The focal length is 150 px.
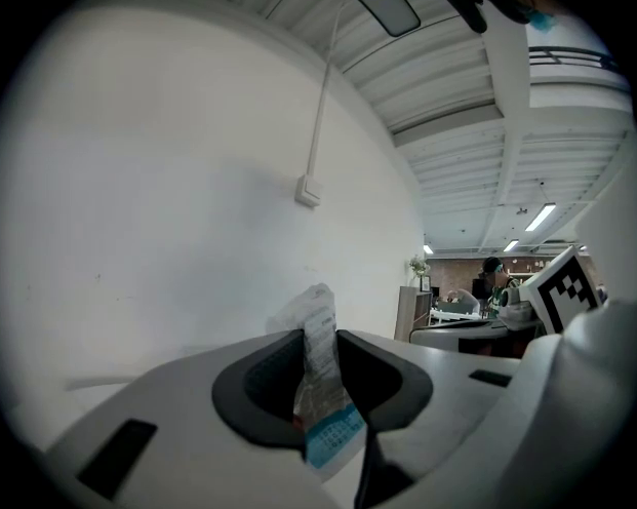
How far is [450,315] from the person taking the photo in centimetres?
271.8

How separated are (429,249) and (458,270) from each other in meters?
1.761

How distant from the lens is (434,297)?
4816mm

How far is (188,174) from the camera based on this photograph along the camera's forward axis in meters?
0.289

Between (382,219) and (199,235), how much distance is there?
3.124 feet

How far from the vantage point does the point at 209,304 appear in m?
0.324

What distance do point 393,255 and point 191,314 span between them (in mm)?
1144

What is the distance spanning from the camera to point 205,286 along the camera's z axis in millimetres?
321

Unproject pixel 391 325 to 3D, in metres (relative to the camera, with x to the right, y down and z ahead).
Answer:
(0.547, 0.537, 1.041)

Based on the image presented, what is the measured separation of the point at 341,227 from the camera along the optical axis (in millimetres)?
657

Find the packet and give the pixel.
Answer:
[319, 353]

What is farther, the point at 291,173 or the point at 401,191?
the point at 401,191

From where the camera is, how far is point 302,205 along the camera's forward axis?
20.43 inches

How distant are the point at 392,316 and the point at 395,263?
0.402m

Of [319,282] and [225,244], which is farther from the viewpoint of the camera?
[319,282]

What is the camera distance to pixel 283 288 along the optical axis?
0.465 metres

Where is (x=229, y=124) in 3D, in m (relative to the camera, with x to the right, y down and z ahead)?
(-0.263, -0.384, 0.342)

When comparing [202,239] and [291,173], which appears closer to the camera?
[202,239]
